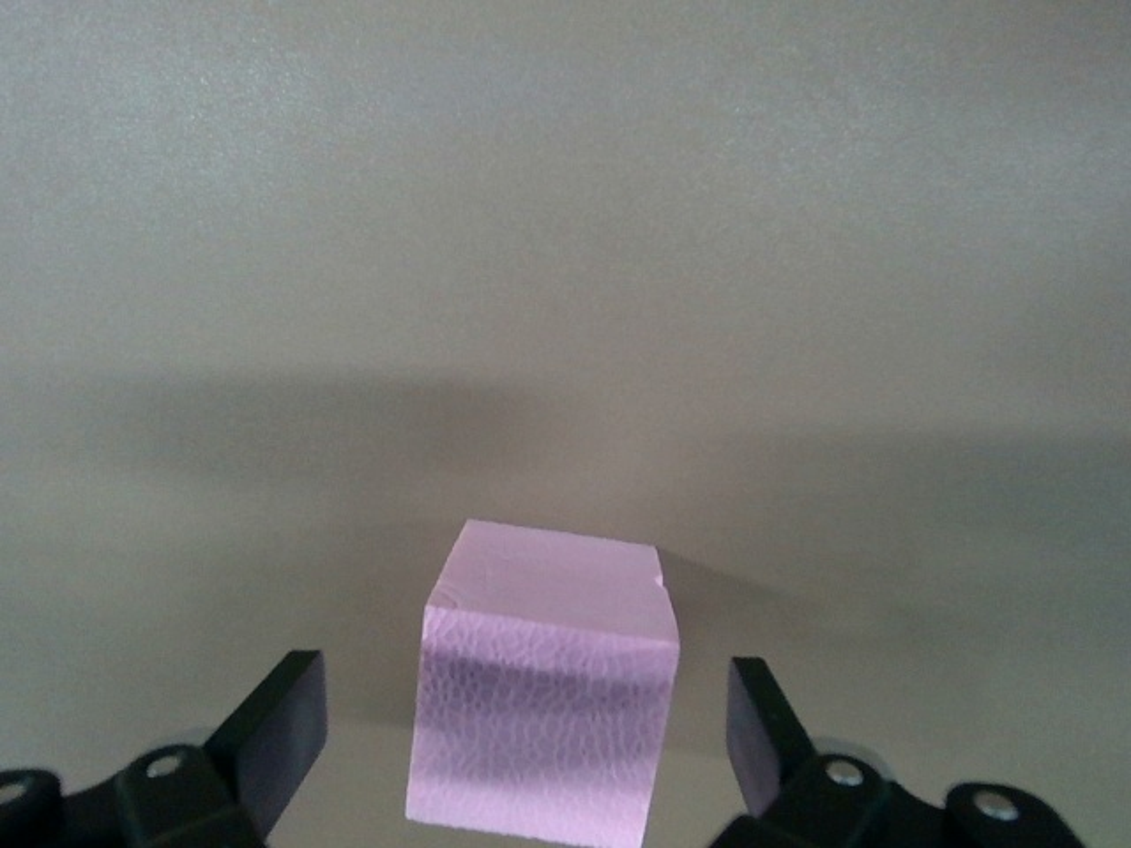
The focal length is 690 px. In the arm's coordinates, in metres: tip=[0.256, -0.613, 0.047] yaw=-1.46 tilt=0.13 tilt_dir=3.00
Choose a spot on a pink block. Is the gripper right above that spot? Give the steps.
Pink block: pixel (552, 640)
Where the gripper would land: (528, 690)
Error right in the image: about 0.007 m
Error up in the image: about 0.018 m
Image right, in the arm's axes = (cos(yaw), sin(yaw)) = (cos(-1.46), sin(-1.46)) = (0.111, -0.994)
Image up, in the arm's axes = (-sin(yaw), cos(yaw)) = (0.994, 0.111)
Move = error right * image right + error up * image up = 0.007 * (0.111, -0.994) + 0.018 * (0.994, 0.111) = (0.019, -0.005) m
New position = tip + move = (0.256, -0.613) + (0.019, -0.005) = (0.275, -0.618) m
Distance to move = sqrt(0.019^2 + (-0.005)^2) = 0.01965 m
Lined up (within 0.02 m)? 0.01965 < 0.02, so yes
